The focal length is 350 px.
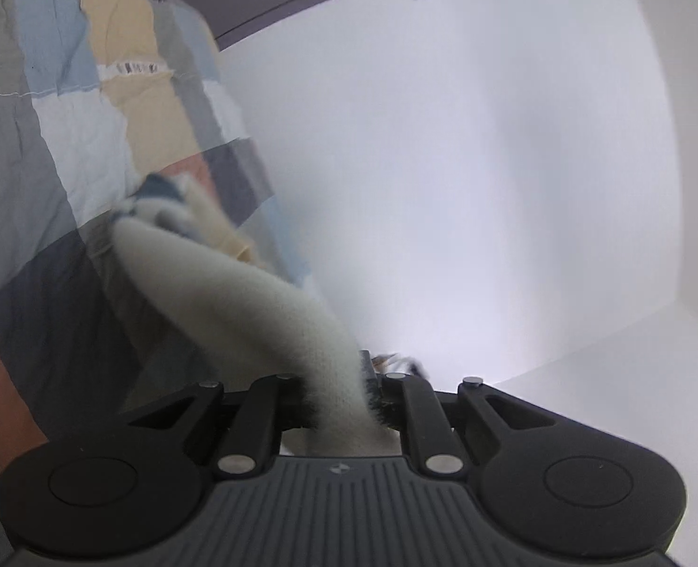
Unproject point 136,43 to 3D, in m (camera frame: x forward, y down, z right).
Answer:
(0.455, -0.445, -0.392)

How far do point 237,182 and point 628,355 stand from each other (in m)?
2.04

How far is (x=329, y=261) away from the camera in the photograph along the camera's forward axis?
1.54 metres

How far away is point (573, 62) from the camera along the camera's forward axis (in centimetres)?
107.1

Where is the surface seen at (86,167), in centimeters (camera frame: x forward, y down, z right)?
(33.4, -14.3, -32.6)

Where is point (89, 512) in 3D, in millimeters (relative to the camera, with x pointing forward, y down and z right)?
(38, 39, -44)

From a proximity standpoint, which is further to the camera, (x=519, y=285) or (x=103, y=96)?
(x=519, y=285)

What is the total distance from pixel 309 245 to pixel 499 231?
0.83 metres

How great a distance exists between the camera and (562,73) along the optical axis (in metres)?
1.10

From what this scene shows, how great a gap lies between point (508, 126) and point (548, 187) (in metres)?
0.33

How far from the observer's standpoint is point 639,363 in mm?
1395

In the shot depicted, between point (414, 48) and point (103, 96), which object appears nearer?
point (103, 96)

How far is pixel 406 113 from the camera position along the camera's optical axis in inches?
49.46

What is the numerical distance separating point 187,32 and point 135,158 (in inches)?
20.33

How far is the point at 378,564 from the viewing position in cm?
3.8

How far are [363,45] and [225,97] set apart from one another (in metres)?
0.65

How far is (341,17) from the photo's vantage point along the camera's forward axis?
1091 mm

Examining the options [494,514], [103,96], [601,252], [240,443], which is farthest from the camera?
[601,252]

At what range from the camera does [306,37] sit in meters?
1.13

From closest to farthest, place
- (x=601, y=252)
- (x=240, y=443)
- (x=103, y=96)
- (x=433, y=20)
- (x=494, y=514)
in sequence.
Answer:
(x=494, y=514), (x=240, y=443), (x=103, y=96), (x=433, y=20), (x=601, y=252)

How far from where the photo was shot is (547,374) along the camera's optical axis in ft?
5.55

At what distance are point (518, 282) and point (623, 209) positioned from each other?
686mm

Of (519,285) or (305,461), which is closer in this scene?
(305,461)
